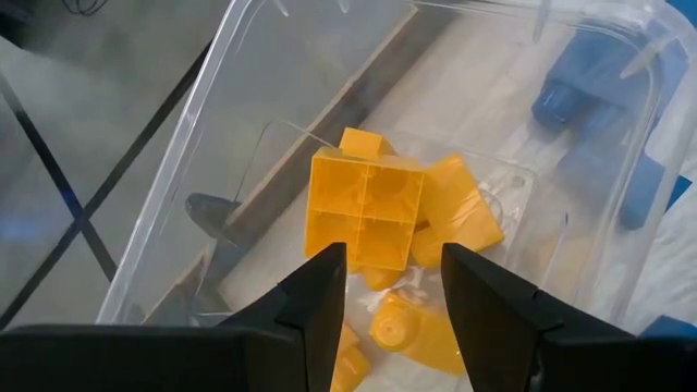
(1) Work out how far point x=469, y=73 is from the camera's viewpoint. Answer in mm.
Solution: Approximately 277 mm.
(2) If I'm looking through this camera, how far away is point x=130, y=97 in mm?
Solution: 1707 mm or so.
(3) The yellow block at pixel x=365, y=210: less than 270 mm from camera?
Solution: Yes.
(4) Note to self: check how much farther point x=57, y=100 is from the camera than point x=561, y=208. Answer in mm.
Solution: Roughly 1679 mm.
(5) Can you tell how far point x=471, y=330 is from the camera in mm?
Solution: I'd estimate 83 mm.
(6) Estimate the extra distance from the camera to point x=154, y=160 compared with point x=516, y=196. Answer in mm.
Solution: 1322 mm.
